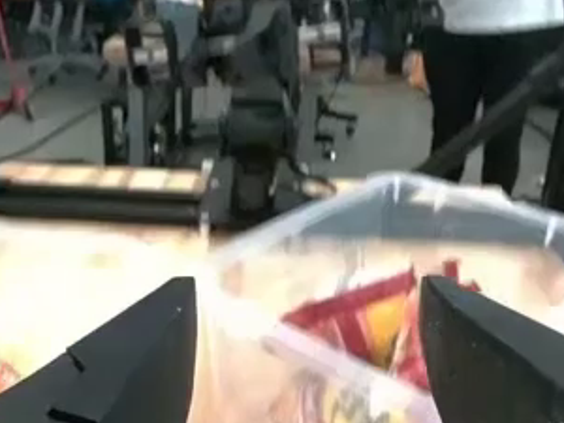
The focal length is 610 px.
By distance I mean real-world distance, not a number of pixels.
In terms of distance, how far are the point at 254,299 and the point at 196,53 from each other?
0.713ft

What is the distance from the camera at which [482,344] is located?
8.4 cm

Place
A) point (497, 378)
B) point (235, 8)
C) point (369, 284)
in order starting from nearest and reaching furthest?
point (497, 378) < point (369, 284) < point (235, 8)

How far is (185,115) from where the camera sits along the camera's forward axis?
121.61 inches

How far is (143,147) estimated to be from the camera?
7.738 ft

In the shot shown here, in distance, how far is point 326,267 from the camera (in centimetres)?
46.7

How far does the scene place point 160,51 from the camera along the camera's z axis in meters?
0.515

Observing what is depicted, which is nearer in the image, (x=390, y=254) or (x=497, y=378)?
(x=497, y=378)

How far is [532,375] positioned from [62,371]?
0.178ft

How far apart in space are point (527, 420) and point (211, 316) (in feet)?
0.919

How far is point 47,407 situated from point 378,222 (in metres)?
0.463

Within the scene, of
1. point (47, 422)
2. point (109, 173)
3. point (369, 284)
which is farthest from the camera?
point (109, 173)

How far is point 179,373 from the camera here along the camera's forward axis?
8.8 centimetres

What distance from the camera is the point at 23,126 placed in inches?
147.38

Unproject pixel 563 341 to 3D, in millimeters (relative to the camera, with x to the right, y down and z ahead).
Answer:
(36, 17, 80)

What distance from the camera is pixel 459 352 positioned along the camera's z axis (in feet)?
0.297

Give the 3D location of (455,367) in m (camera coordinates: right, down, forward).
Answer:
(0.026, 0.023, 0.092)

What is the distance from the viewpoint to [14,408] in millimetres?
60

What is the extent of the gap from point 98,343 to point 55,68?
5.099 meters

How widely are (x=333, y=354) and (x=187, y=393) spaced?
0.672ft

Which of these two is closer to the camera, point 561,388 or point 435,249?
point 561,388

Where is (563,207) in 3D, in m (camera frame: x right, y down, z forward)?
(0.343, -0.005, 0.760)
